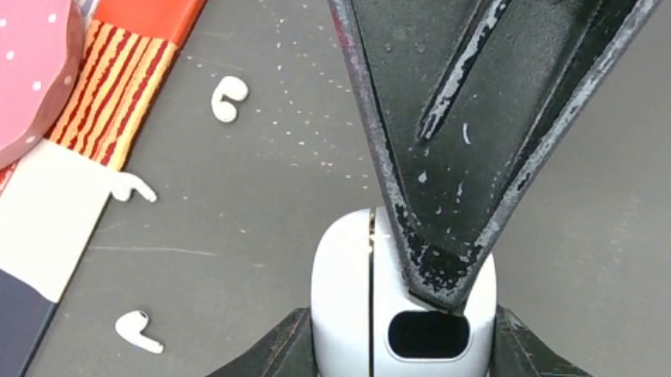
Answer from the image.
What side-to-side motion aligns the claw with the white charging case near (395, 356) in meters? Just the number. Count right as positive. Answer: -0.002
